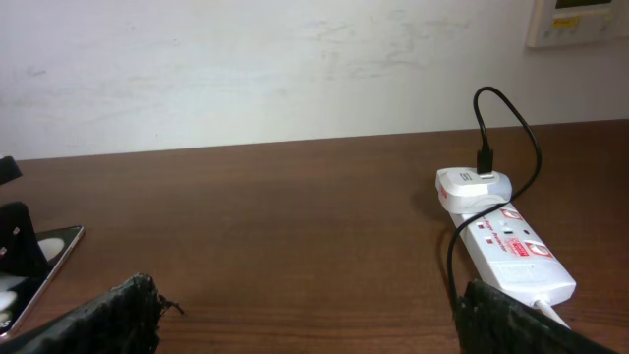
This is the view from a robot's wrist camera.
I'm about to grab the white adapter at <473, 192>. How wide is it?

That'd be about 48 millimeters.

